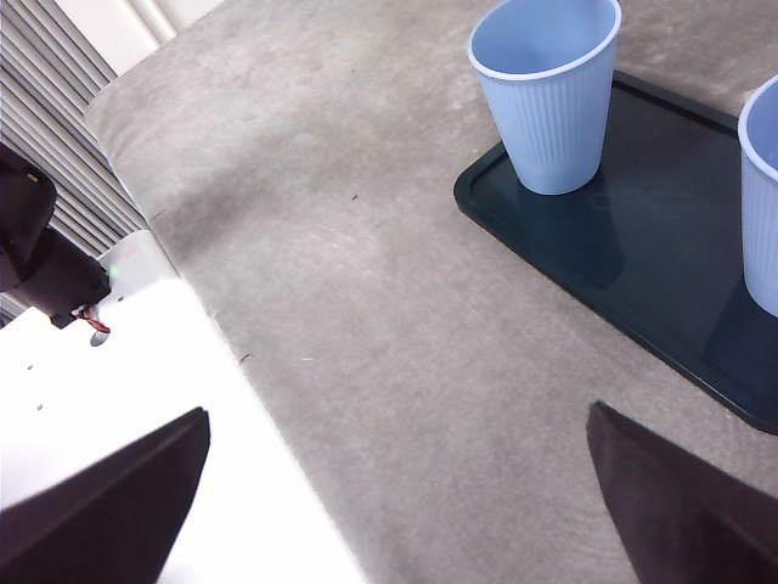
**distance gripper fingertips→the tray at <643, 231>?**
27.2 centimetres.

